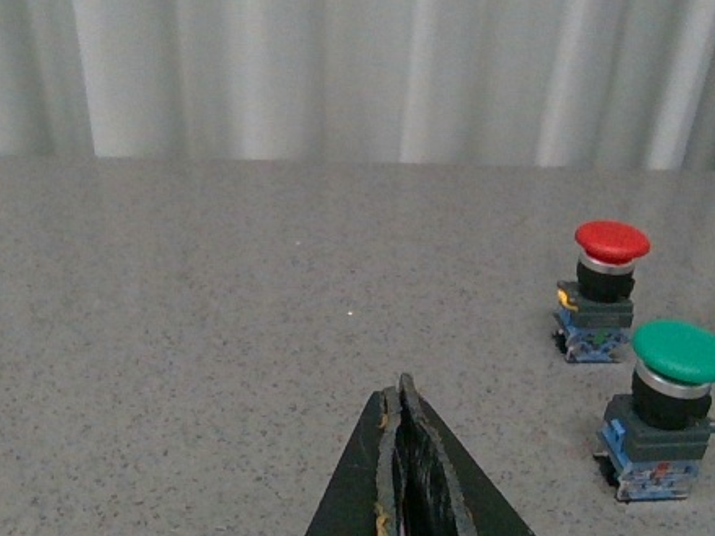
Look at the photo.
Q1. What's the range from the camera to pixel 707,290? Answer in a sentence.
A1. In this image, the depth of pixel 707,290 is roughly 46.2 cm.

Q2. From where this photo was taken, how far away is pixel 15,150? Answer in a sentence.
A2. Pixel 15,150 has a depth from the camera of 66.6 cm.

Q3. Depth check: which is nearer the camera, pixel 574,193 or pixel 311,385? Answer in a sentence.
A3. Checking pixel 574,193 against pixel 311,385, the one with less depth is pixel 311,385.

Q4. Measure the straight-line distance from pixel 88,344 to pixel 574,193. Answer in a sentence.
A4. As the crow flies, pixel 88,344 to pixel 574,193 is 45.4 cm.

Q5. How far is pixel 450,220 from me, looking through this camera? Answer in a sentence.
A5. The distance from the camera to pixel 450,220 comes out to 55.3 cm.

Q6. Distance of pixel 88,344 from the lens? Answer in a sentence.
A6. The depth of pixel 88,344 is 37.5 cm.

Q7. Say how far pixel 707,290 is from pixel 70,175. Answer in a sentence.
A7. The real-world distance between pixel 707,290 and pixel 70,175 is approximately 56.1 cm.

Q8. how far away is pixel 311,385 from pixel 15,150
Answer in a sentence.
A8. Pixel 15,150 and pixel 311,385 sit about 49.7 cm from each other.

